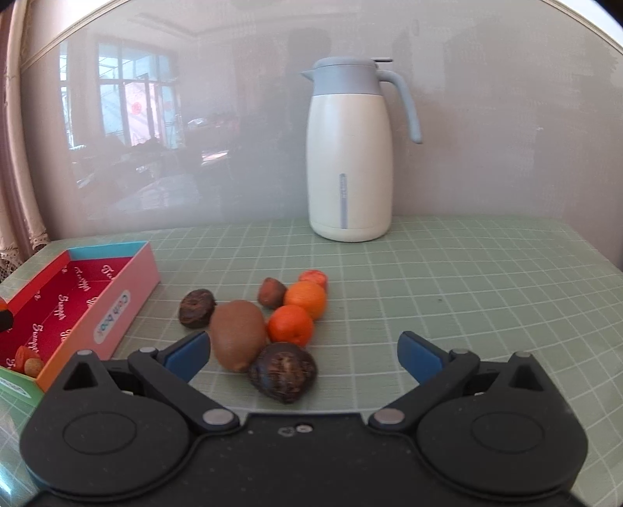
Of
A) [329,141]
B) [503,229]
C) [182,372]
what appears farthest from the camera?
[503,229]

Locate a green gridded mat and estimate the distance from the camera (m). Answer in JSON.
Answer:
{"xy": [448, 292], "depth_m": 0.297}

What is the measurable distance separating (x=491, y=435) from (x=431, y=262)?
13.34 inches

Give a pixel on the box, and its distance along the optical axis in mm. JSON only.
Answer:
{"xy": [78, 307], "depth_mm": 297}

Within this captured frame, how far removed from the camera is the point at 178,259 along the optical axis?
405mm

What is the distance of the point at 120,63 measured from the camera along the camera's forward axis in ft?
1.31

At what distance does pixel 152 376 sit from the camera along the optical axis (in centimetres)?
6.8

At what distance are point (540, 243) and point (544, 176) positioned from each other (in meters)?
0.20

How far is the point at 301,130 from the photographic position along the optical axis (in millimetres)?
467

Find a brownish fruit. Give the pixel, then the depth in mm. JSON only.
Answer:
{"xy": [271, 292], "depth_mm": 281}

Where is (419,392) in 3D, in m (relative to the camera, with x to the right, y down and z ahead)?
(0.029, 0.032, 0.064)

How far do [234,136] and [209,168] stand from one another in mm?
79

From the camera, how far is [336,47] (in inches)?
15.34

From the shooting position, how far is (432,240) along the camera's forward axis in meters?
0.41

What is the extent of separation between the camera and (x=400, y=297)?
29.8 centimetres

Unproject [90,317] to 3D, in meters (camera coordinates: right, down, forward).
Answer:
(-0.193, 0.047, 0.206)

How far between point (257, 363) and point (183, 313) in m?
0.11

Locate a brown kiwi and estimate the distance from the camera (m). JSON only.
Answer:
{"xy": [238, 334], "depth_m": 0.209}

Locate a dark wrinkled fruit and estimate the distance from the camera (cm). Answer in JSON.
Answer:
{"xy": [283, 371], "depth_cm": 18.7}

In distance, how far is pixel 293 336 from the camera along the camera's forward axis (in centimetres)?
22.6

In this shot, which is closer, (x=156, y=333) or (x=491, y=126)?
(x=156, y=333)

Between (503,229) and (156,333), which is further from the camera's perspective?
(503,229)
